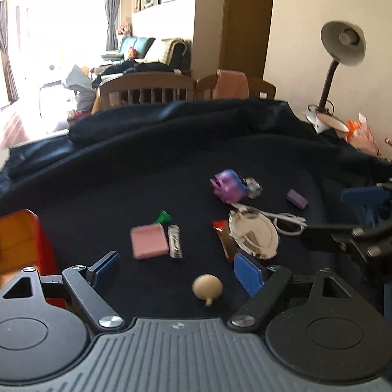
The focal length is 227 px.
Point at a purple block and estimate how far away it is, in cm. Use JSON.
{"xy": [297, 199], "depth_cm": 34.5}
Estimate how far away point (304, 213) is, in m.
0.332
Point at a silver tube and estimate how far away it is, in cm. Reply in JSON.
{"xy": [175, 245], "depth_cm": 28.0}
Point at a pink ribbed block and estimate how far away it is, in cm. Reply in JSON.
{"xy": [149, 245], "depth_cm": 28.1}
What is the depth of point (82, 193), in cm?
35.0
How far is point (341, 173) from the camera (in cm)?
40.3
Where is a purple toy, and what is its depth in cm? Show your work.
Location: (229, 188)
Opposite edges: (232, 169), (241, 201)
Size in pixels = √((241 - 232)² + (201 - 169)²) = 33 px
Real size ≈ 4.8 cm
Depth = focal length · real size / size in pixels = 227 · 4.8 / 33 = 33.0 cm
